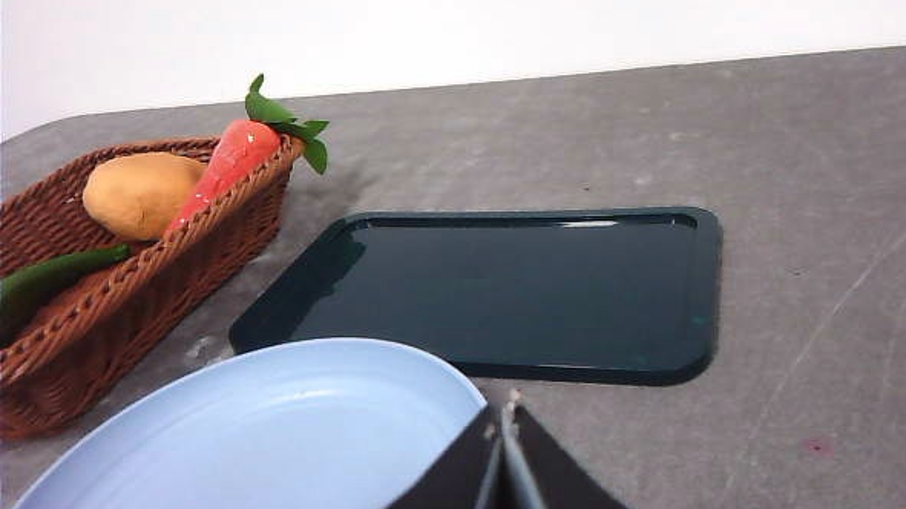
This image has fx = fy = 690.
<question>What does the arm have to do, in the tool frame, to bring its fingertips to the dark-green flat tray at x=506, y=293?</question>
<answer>right: 0.003 m, down: 0.072 m, forward: 0.250 m</answer>
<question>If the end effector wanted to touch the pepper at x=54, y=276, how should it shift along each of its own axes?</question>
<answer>left: 0.292 m, down: 0.084 m, forward: 0.311 m</answer>
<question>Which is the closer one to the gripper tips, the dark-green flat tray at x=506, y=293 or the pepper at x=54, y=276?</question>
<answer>the dark-green flat tray</answer>
